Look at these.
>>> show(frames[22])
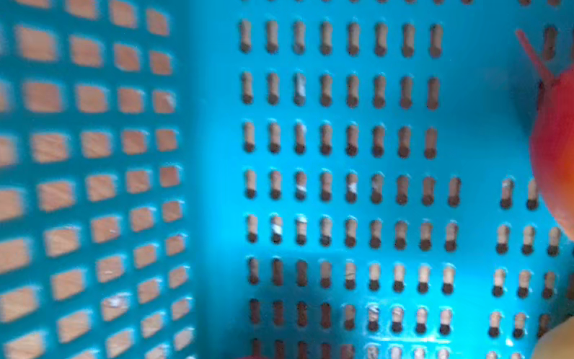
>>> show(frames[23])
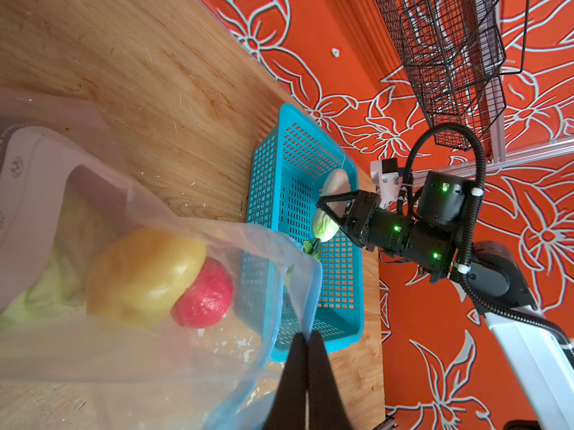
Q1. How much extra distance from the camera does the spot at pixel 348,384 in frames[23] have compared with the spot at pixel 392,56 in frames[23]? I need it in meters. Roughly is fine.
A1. 0.09 m

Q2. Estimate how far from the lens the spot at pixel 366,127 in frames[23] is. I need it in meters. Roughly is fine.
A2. 0.69 m

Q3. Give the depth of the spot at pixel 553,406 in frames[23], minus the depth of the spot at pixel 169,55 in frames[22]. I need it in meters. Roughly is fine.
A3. 0.09 m

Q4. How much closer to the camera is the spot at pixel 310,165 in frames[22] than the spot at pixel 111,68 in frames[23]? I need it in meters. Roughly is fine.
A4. 0.13 m

